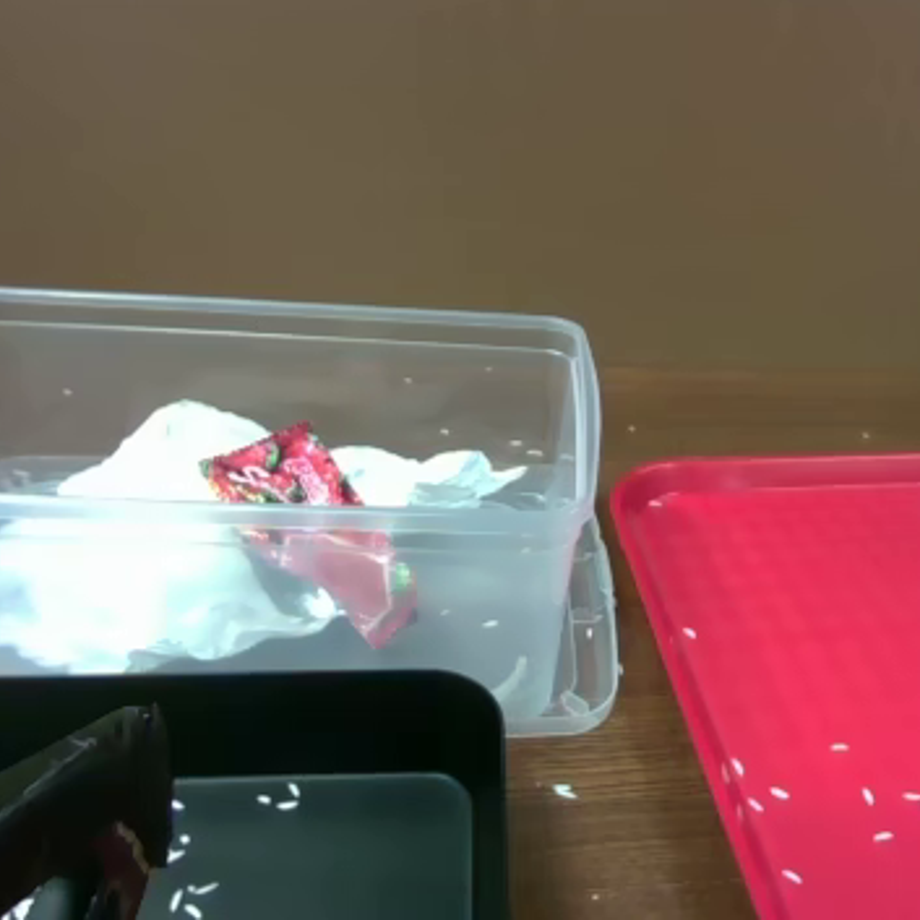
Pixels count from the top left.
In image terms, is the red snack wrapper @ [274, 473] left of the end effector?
yes
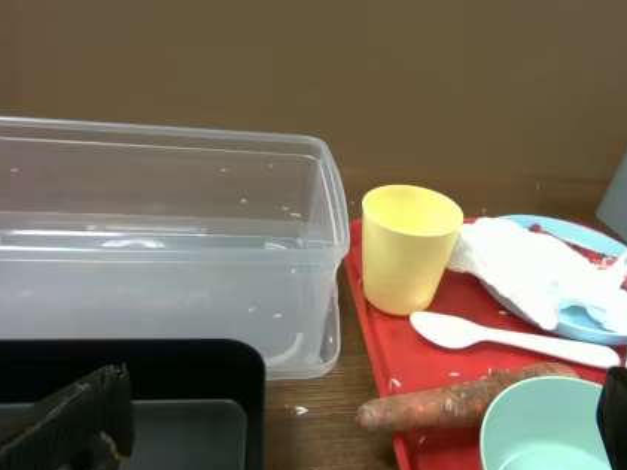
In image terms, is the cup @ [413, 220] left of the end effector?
no
